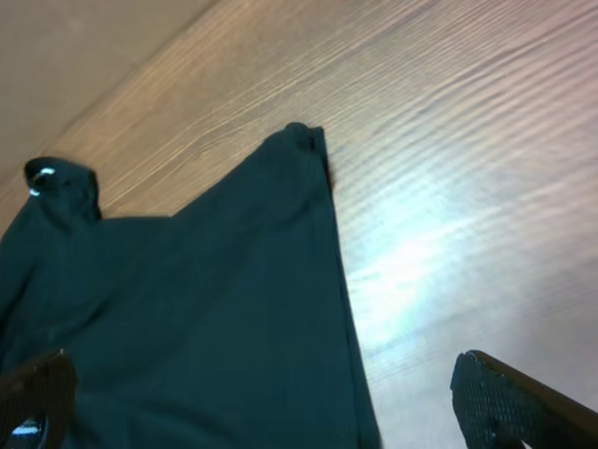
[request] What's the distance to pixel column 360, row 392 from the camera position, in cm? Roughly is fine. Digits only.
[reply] 39
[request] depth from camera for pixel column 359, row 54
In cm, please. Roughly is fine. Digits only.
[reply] 42
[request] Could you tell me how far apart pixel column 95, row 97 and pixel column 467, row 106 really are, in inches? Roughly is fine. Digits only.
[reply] 19
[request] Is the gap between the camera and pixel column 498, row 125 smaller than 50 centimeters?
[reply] yes
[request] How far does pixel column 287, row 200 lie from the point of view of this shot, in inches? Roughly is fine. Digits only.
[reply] 17
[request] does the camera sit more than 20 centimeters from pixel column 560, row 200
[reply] yes
